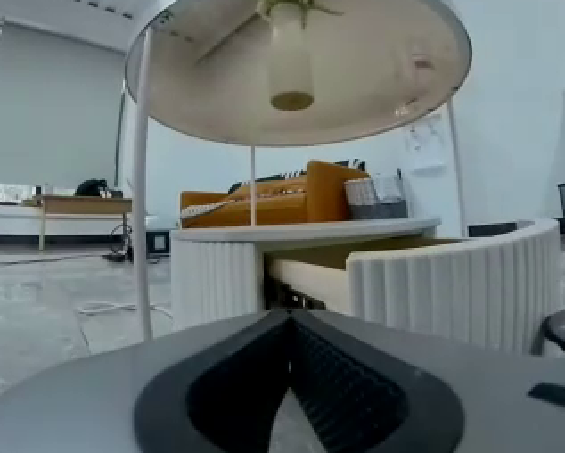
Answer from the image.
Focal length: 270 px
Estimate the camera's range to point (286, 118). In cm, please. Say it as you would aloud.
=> Fifty-two centimetres
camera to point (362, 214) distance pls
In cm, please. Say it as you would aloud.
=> One hundred thirty-eight centimetres
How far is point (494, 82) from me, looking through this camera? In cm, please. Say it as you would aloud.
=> One hundred twenty-five centimetres
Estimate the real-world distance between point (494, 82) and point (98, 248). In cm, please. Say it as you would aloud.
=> Three hundred forty-one centimetres
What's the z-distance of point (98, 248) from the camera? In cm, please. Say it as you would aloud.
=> Two hundred thirty centimetres
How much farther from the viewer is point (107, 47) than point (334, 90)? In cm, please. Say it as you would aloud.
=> Two hundred seventeen centimetres
